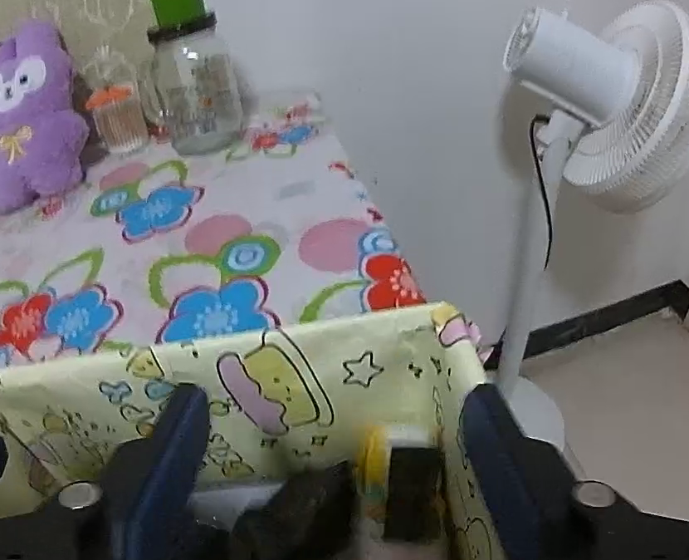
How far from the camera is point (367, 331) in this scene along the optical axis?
16.3 centimetres

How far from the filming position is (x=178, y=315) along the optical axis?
0.321 meters

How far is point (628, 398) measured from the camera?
3.334ft

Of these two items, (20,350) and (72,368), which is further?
(20,350)

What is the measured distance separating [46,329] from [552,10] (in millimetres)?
734

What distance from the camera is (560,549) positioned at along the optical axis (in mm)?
68

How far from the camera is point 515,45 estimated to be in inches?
21.77

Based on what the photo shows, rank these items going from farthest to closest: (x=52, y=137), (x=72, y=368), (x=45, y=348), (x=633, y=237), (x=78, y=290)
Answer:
1. (x=633, y=237)
2. (x=52, y=137)
3. (x=78, y=290)
4. (x=45, y=348)
5. (x=72, y=368)

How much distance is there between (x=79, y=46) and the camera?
523 millimetres

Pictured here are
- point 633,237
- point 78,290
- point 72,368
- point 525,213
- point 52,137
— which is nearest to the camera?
point 72,368

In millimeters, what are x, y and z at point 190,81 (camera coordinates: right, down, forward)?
(-150, -193, 457)

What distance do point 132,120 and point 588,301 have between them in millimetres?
964

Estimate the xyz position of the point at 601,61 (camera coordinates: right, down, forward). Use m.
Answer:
(0.298, -0.249, 0.498)

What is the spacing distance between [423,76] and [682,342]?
97.8 centimetres

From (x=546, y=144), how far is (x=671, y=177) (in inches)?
6.54

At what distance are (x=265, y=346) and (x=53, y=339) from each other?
237mm

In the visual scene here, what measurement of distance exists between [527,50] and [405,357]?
469mm

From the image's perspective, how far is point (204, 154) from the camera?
0.505m

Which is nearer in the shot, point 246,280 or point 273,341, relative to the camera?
point 273,341

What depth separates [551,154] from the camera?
59.2cm

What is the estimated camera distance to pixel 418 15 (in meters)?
0.601

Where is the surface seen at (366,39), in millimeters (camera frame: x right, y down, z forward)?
(29, -309, 608)

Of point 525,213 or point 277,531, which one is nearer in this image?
point 277,531
